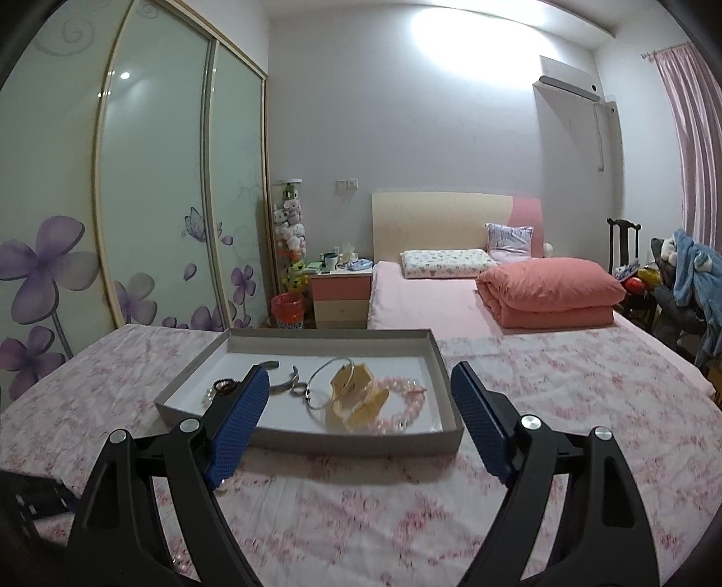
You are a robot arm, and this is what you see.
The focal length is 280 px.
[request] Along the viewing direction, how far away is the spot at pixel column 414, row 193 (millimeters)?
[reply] 2025 millimeters
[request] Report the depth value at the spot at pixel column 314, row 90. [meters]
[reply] 1.870 meters
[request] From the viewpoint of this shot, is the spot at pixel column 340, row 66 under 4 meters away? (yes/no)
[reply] Yes
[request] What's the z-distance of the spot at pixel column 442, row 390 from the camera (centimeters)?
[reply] 28.8 centimeters
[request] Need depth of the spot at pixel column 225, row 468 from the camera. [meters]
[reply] 0.065 meters
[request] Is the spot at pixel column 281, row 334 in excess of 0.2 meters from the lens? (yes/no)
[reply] Yes
